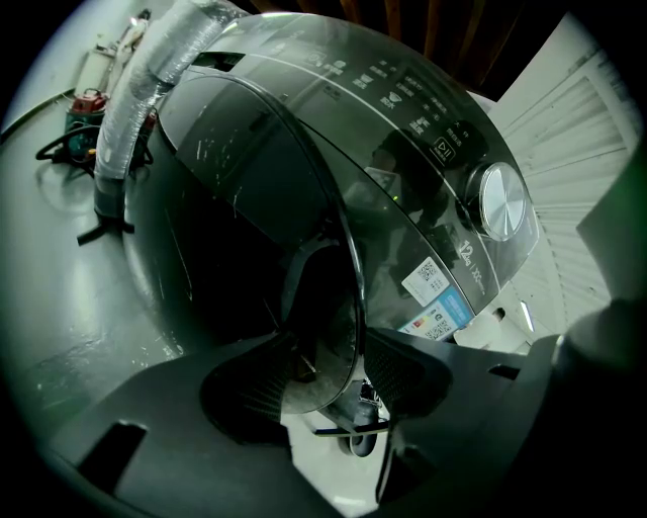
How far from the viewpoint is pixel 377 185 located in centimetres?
10.1

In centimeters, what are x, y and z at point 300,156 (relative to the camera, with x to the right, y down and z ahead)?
(-1.8, -7.4, 9.9)

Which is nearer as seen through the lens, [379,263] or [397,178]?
[397,178]

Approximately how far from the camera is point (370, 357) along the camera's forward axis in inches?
3.16

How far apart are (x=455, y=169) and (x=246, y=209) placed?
0.165 meters

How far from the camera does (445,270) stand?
0.364 feet

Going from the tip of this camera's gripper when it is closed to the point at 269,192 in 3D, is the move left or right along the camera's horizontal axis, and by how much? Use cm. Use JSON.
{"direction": "left", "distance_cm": 4.9}

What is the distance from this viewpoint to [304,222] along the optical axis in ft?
0.347

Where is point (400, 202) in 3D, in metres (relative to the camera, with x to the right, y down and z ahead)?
(0.056, -0.040, 0.102)

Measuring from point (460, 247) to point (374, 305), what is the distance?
90 mm

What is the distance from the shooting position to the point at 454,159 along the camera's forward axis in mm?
83

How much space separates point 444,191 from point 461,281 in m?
0.082

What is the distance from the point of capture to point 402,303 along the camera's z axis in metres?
0.125

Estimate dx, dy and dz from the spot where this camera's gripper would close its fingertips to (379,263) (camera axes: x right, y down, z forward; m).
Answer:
(0.036, -0.049, 0.008)

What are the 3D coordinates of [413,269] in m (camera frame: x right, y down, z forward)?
(0.073, 0.010, 0.115)

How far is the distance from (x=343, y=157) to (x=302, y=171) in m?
0.031

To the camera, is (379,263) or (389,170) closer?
(389,170)

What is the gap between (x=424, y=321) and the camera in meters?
0.129

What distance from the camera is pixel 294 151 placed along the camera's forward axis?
98 mm

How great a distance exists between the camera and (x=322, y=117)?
9.1 cm

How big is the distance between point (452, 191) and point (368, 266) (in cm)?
9.0

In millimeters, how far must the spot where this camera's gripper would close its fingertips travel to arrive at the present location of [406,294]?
68

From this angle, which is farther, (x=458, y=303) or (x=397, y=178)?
(x=458, y=303)

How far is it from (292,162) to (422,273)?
134mm
